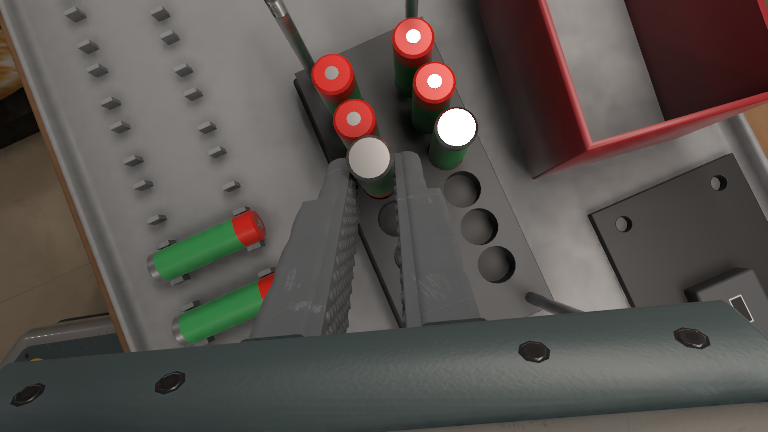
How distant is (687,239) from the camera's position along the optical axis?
246 mm

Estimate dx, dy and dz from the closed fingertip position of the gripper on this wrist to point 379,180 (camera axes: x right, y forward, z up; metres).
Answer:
(0.002, -0.031, -0.003)

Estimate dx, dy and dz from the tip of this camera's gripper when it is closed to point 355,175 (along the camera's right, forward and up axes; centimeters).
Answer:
(-0.7, -3.3, -0.1)

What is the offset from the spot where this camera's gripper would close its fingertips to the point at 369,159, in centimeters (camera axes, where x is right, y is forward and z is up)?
(-0.2, -3.4, 0.5)

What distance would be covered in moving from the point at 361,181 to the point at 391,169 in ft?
0.04

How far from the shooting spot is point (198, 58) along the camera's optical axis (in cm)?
27.3

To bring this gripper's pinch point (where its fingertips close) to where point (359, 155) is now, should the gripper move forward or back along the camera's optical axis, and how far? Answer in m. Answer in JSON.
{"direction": "back", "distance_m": 0.034}

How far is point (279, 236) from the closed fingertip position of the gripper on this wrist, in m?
0.09

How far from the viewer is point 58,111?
0.27 meters

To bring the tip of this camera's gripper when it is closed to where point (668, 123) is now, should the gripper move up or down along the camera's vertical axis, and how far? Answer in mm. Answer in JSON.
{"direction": "up", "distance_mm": 20}

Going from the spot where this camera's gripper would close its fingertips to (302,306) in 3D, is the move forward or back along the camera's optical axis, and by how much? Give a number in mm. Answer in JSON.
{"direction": "back", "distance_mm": 102}

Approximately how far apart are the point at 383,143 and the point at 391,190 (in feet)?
0.18

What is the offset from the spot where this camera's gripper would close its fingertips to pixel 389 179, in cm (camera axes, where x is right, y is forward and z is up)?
(0.6, -1.6, -0.1)

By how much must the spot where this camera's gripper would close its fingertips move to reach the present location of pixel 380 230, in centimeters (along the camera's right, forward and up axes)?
(0.2, 3.1, -2.4)

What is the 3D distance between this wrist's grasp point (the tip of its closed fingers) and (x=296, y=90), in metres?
0.09

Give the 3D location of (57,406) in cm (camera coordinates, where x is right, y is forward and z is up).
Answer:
(-5.2, 7.2, -3.0)

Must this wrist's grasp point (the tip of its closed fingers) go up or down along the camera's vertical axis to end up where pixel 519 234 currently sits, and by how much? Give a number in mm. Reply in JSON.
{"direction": "down", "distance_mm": 26}

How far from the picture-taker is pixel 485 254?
0.817ft

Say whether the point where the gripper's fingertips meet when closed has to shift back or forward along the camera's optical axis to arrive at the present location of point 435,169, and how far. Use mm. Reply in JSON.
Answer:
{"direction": "forward", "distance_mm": 32}
